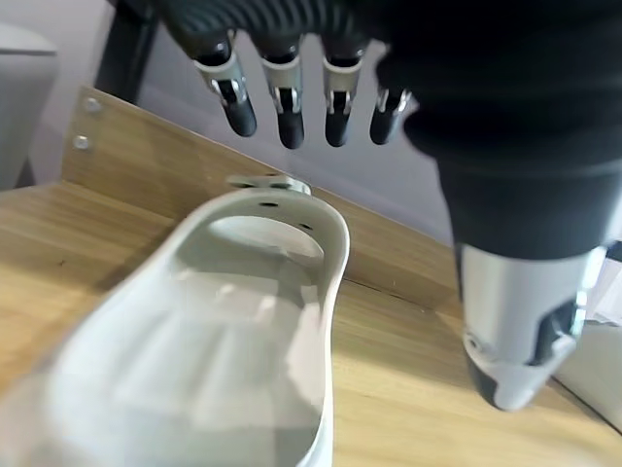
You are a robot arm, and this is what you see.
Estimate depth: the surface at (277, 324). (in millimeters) 177 millimeters
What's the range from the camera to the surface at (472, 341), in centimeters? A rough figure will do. 9 centimeters
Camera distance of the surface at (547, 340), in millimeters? 84 millimeters
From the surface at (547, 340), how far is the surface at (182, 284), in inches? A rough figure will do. 7 inches
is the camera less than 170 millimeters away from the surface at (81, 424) yes
